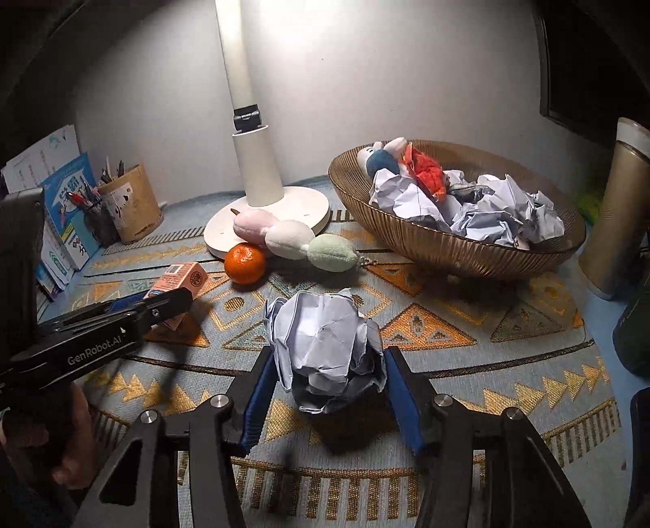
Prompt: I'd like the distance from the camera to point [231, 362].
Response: 17 centimeters

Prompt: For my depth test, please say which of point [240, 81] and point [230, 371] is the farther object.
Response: point [240, 81]

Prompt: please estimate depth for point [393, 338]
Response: 17 centimeters

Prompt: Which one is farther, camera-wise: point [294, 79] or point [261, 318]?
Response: point [294, 79]

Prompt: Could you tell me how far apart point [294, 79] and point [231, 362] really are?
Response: 35 centimeters

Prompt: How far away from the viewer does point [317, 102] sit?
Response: 28 centimeters

